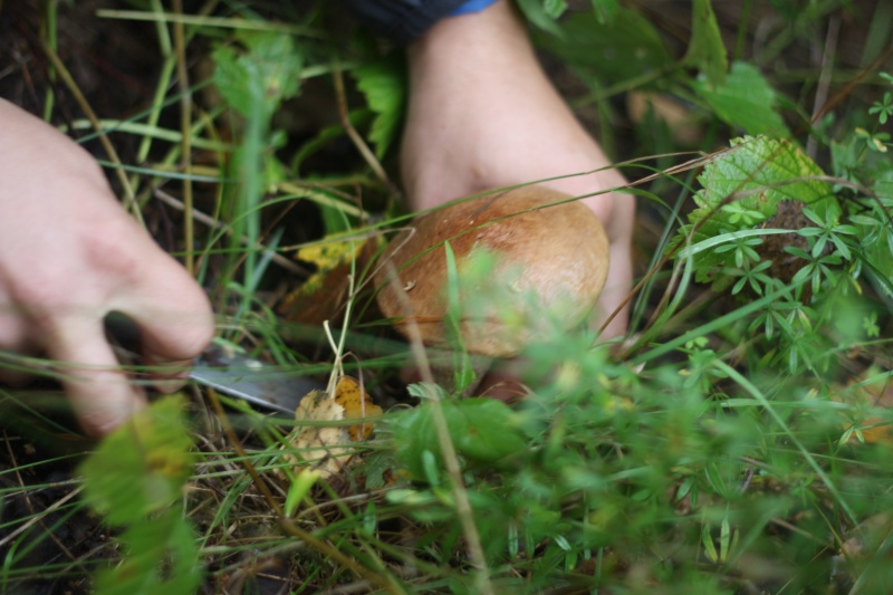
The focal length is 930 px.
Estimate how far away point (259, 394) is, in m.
0.441
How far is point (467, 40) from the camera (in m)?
0.511
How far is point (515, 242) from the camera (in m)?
0.382
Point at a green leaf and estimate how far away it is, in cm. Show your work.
Pixel: (751, 194)
Edges: (678, 255), (805, 154)
Size in pixels = sqrt((805 - 678)^2 + (255 - 154)^2) = 162 px
Actual size ≈ 7.1 cm
Distance = focal length * actual size / size in pixels = 930 * 7.1 / 162 = 40.8 cm
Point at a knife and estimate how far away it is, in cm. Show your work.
Pixel: (228, 368)
Edges: (107, 325), (325, 389)
Size in pixels = sqrt((325 - 107)^2 + (389 - 325)^2) = 227 px
Actual size ≈ 10.8 cm
Distance = focal length * actual size / size in pixels = 930 * 10.8 / 227 = 44.2 cm
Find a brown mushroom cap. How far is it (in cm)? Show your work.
Pixel: (520, 266)
Edges: (377, 288), (607, 241)
Size in pixels = sqrt((607 - 377)^2 + (288 - 241)^2) = 235 px
Actual size ≈ 9.8 cm
Distance = focal length * actual size / size in pixels = 930 * 9.8 / 235 = 38.8 cm
